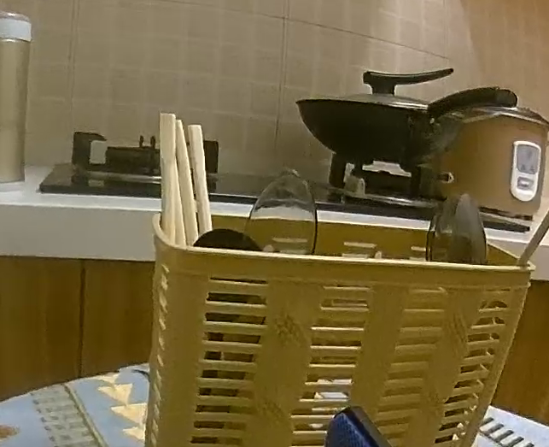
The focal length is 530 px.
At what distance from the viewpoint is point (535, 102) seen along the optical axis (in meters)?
1.399

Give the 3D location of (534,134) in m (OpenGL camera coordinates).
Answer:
(0.586, 0.199, -1.053)

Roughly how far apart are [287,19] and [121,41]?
36.6cm

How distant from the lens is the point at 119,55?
99.7 cm

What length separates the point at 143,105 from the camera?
1.031 meters

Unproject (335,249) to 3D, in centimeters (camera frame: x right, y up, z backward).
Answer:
(3.3, -1.4, -28.2)

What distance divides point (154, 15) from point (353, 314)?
959 mm

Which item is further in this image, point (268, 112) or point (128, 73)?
point (268, 112)

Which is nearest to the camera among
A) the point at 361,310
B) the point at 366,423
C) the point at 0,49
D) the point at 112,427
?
the point at 366,423

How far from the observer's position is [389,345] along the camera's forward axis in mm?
221

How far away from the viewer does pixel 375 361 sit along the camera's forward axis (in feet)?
0.724

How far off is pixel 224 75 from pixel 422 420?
94.8cm

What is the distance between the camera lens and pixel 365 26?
117.8 centimetres

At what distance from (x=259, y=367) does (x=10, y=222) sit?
0.333m

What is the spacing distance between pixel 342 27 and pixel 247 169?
0.407 meters

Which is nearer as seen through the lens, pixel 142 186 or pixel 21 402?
pixel 21 402

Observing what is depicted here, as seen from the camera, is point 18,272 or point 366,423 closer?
point 366,423

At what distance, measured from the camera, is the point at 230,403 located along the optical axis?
0.685 ft

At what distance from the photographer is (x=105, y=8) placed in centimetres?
97.1

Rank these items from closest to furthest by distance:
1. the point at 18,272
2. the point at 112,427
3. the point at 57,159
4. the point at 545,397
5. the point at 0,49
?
the point at 112,427
the point at 18,272
the point at 0,49
the point at 545,397
the point at 57,159

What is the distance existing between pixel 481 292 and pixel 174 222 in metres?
0.147

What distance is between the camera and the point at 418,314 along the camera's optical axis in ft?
0.726

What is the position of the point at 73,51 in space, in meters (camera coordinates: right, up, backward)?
(-0.385, 0.354, -0.962)
